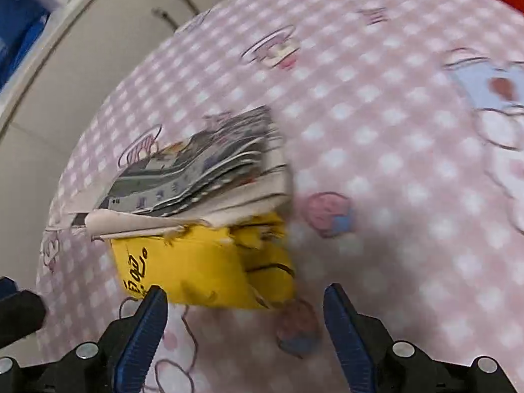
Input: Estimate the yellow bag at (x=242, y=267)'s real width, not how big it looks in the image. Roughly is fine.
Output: about 4 cm
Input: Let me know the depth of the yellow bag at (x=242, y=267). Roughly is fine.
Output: about 13 cm
